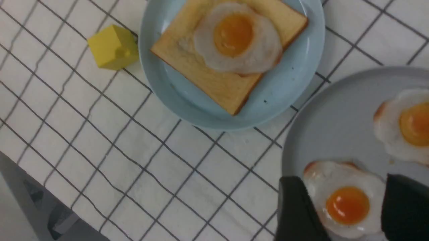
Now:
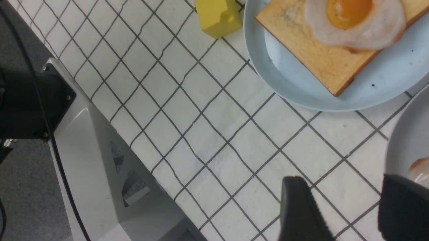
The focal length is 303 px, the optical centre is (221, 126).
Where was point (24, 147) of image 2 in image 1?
out of view
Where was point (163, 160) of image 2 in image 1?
[81, 195]
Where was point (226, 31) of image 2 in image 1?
[125, 63]
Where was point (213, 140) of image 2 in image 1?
[129, 169]
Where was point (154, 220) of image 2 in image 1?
out of view
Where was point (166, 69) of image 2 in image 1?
[69, 104]
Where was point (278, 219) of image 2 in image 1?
[201, 232]
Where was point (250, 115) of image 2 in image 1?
[163, 141]
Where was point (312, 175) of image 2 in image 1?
[226, 188]
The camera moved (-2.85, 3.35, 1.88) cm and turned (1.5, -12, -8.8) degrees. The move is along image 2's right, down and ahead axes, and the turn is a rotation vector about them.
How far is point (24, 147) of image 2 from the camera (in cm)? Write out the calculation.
In image 1: out of view, so can't triangulate
Depth ≈ 158.3 cm
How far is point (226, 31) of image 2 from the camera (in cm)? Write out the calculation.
In image 1: (125, 63)
Lens distortion: small
Corrected for the turn = (125, 63) rotated by (-1.5, 12, 8.8) degrees = (201, 65)
Shift in y = 65 - 31 = 34 px
Pixels from centre = 65 - 126 = -61 px
Depth = (focal length · move down - pixels from centre · move ahead) / shift = (303 · 3.35 - (-61) · 1.88) / 34 = (1015.05 - (-114.68)) / 34 = 1129.73 / 34 = 33.2 cm
